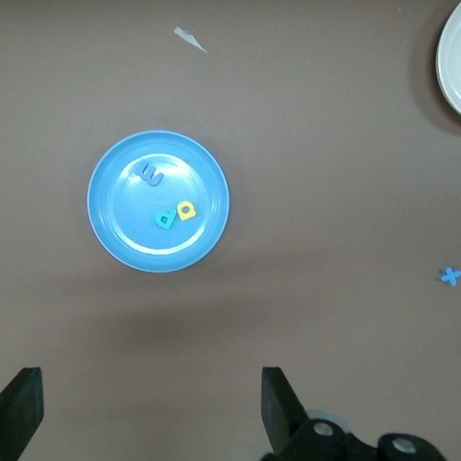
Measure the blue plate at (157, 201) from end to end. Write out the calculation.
Real size ~ 19.8 cm
Edges: (87, 201), (229, 201)
Size in pixels = 229 - 87 = 142 px
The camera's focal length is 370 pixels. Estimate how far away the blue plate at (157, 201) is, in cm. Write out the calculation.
Depth = focal length * real size / size in pixels = 370 * 19.8 / 142 = 51.6 cm
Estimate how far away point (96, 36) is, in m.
0.52
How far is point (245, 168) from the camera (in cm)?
53.9
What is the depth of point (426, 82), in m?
0.53
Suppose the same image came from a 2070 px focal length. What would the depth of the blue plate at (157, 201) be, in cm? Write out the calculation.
Depth = focal length * real size / size in pixels = 2070 * 19.8 / 142 = 288.6 cm
